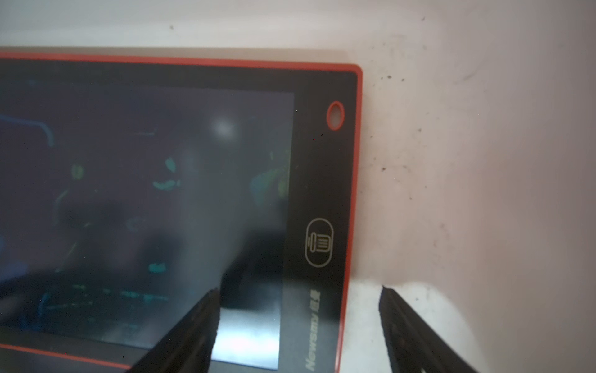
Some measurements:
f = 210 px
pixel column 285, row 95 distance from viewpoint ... 8.8 cm
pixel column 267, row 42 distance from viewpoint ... 9.9 cm
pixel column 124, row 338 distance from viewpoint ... 10.5 cm
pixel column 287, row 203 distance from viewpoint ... 9.2 cm
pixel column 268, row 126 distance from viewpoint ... 9.0 cm
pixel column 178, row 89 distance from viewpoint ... 9.2 cm
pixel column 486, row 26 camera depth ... 8.5 cm
